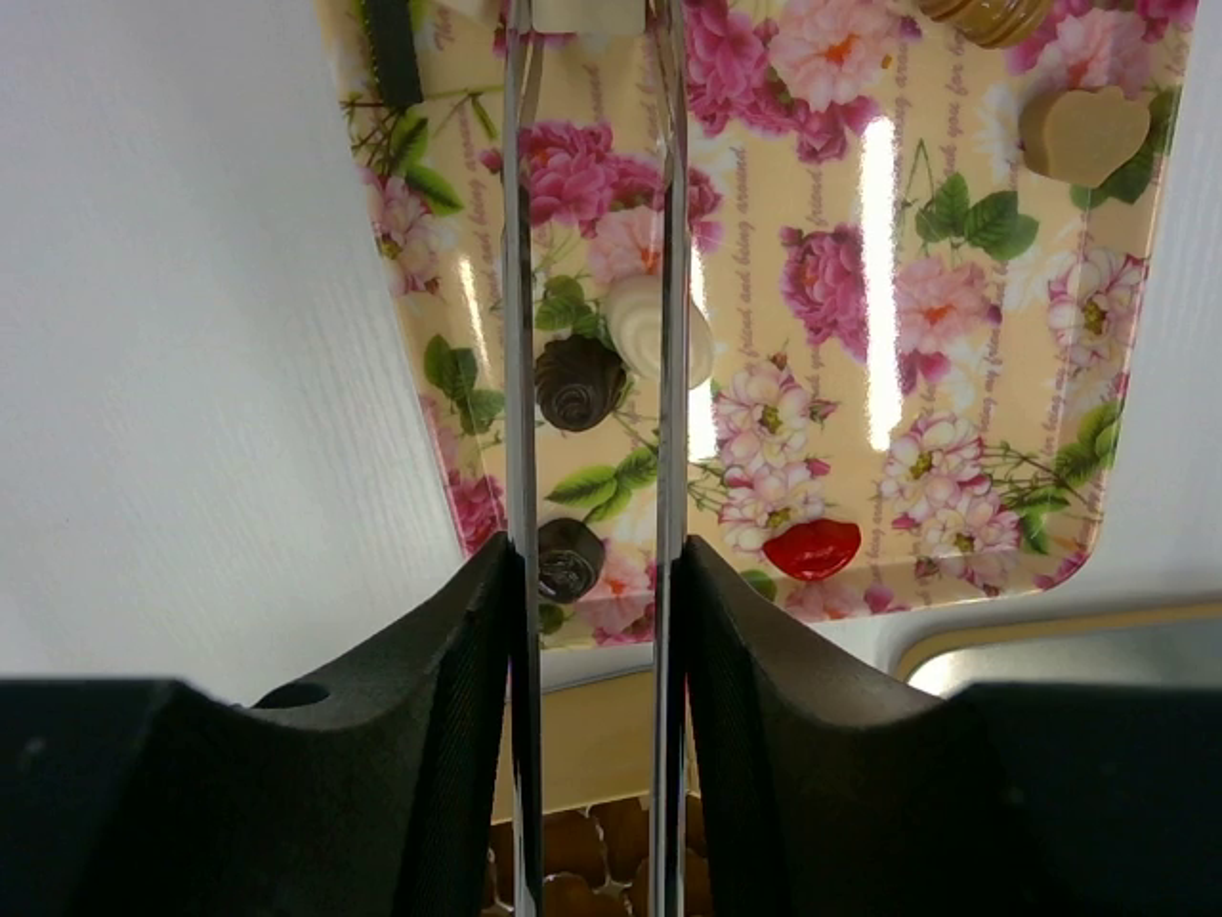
Query: Sanity check: how long is the red sweet at pixel (816, 549) really?
Result: ~3.1 cm
Query: Planning a pinch grasp on the dark swirl at pixel (579, 373): how wide is it?
Result: ~2.8 cm
Query: I'm about to grab the red sweet at pixel (816, 549). How wide is it?
Result: ~2.0 cm
Query: What is the Euclidean distance between the red sweet at pixel (816, 549) and the white sweet at pixel (634, 300)?
Result: ~10.7 cm
Query: Between the dark swirl at pixel (579, 373) and the tray at pixel (923, 304), what's the distance?
Result: ~10.6 cm
